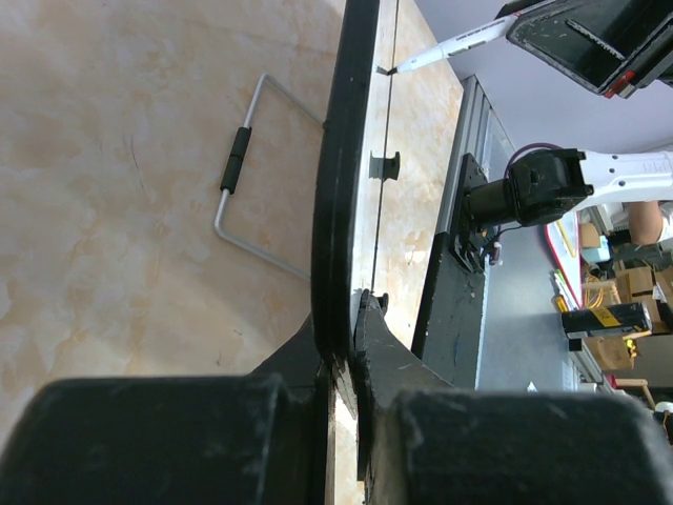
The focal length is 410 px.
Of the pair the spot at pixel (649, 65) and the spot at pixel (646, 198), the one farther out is the spot at pixel (646, 198).
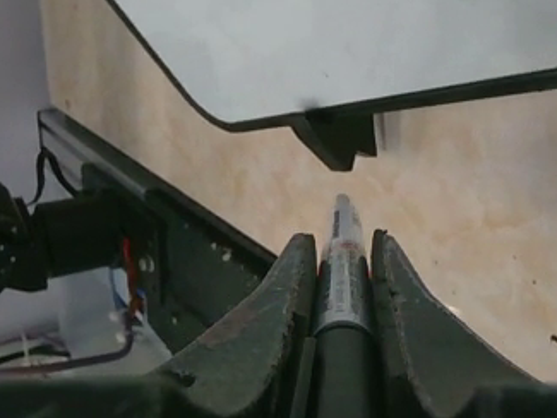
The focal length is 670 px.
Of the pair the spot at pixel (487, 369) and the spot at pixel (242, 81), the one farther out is the spot at pixel (242, 81).
